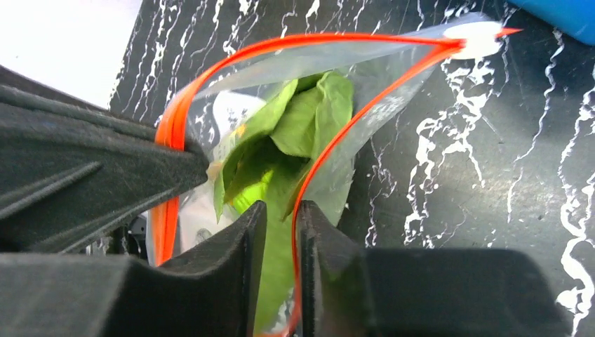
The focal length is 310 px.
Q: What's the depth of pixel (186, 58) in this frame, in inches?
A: 20.0 in from the camera.
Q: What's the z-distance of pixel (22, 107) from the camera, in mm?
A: It's roughly 94 mm from the lens.
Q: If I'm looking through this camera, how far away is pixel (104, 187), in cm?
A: Around 10.5 cm.
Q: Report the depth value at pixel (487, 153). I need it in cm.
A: The depth is 30.3 cm.
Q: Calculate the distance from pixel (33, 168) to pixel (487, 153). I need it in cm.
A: Somewhere around 34.4 cm.
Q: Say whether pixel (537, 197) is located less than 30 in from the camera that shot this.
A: yes
